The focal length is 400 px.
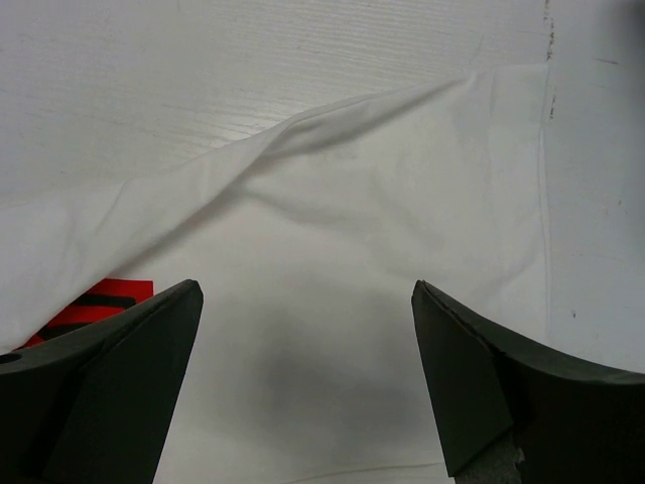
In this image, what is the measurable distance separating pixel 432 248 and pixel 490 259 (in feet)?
0.10

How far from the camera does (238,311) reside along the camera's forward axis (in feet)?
0.73

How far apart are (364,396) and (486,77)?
0.19 metres

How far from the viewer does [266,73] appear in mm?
222

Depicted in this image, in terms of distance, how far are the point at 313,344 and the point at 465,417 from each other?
0.426 ft

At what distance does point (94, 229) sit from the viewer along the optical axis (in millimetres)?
228

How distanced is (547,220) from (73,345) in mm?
222

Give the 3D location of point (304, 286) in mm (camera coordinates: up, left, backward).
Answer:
(-22, 10, -221)

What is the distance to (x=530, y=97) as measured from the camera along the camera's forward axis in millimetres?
214

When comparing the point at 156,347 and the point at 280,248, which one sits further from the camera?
the point at 280,248

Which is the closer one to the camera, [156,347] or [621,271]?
[156,347]

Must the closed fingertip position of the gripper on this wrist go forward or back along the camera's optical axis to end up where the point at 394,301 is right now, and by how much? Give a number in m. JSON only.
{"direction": "forward", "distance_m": 0.069}

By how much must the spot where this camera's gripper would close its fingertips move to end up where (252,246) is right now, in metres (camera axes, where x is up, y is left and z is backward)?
(0.017, 0.033, -0.073)

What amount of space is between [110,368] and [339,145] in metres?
0.17

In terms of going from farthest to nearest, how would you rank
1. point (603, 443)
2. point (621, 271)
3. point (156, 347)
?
point (621, 271) → point (156, 347) → point (603, 443)

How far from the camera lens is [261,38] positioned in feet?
0.73

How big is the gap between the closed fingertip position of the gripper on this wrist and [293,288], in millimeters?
73

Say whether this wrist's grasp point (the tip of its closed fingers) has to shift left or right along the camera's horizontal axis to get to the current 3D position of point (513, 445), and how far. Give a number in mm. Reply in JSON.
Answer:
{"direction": "right", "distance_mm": 42}

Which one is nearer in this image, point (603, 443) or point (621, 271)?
point (603, 443)

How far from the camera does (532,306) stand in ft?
0.70

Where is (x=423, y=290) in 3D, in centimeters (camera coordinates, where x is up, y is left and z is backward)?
(-1.5, -3.6, -13.9)

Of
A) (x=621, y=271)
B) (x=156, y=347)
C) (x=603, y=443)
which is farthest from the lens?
(x=621, y=271)

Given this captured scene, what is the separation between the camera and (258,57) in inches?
8.76

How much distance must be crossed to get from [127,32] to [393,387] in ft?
0.83

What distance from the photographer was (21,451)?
0.06 m

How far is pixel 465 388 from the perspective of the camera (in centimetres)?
9.9

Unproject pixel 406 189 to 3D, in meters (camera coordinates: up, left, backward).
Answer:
(0.033, -0.046, -0.218)
